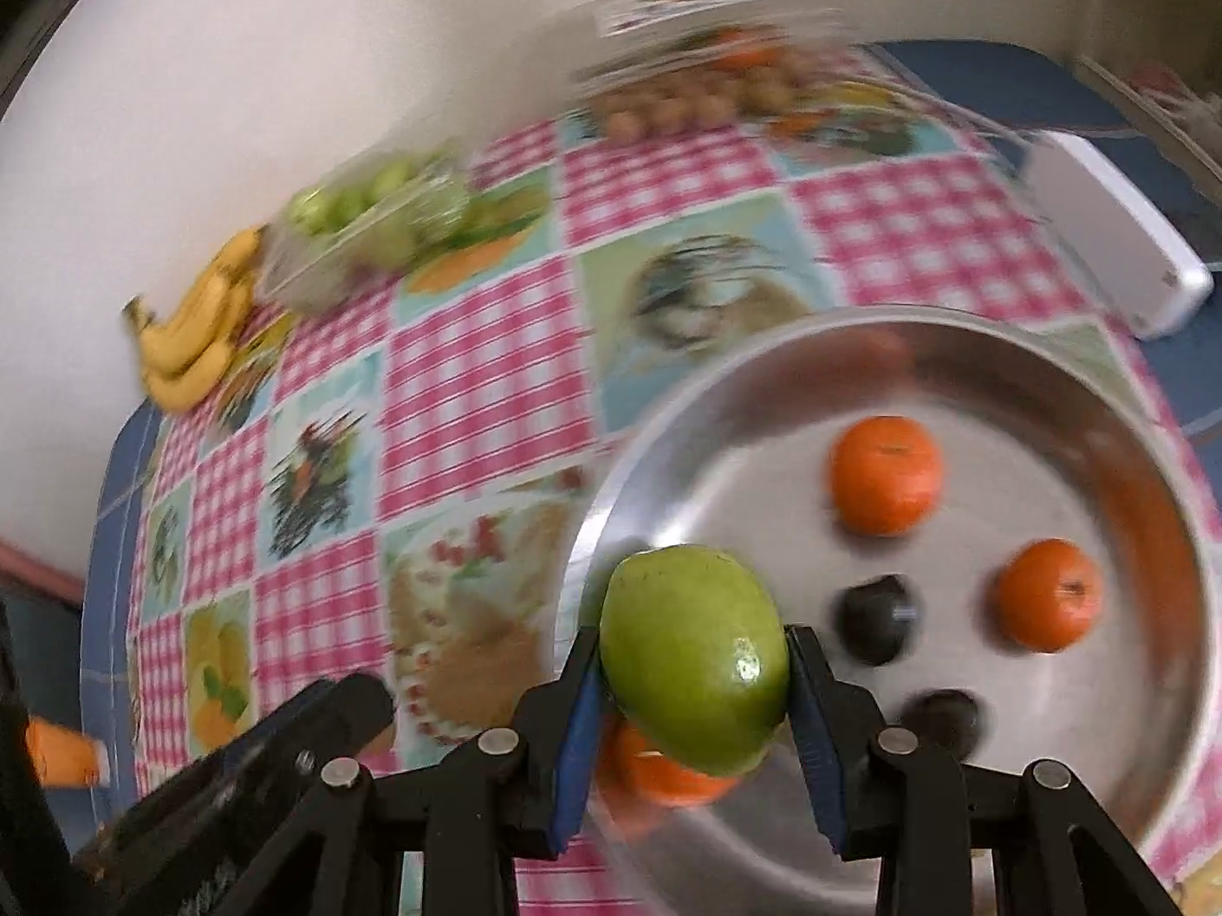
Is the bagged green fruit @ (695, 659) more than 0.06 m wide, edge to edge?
nope
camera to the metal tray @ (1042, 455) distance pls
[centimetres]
16.9 cm
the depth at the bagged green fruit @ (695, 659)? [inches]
3.7 in
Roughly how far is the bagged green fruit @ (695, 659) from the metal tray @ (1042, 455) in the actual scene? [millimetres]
159 mm
